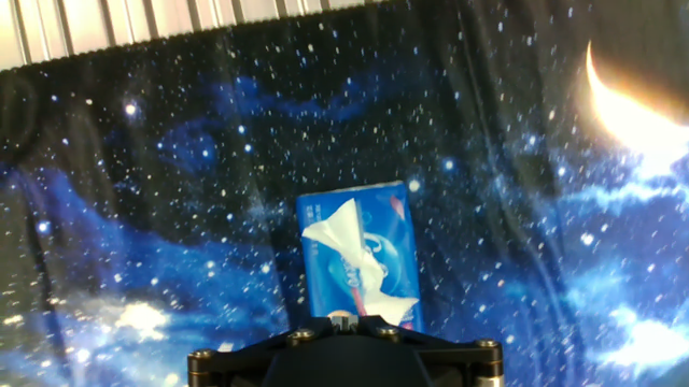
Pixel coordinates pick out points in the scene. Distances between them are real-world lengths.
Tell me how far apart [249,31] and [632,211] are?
38.5cm

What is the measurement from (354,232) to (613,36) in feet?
0.969

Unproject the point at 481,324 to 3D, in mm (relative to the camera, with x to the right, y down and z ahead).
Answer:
(123, 114, 449)

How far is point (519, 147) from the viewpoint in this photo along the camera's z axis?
443mm

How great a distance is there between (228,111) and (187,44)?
0.071m

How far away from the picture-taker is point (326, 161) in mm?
446

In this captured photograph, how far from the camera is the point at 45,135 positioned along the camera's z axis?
1.471 feet

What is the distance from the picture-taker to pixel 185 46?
44.5cm

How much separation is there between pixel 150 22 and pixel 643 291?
51.3 centimetres

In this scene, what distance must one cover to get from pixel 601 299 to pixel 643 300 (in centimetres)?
3.8

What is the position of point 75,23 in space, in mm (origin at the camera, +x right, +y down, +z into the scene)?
(-250, -162, 446)

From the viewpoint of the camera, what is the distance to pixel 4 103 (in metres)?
0.447

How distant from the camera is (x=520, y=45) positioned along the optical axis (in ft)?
1.444

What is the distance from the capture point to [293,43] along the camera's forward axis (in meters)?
0.443

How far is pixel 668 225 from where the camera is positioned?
0.443 meters

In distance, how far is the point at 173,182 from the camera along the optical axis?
0.448m

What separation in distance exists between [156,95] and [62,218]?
0.144 metres

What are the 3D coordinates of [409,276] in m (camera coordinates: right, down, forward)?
(0.050, 0.063, 0.400)
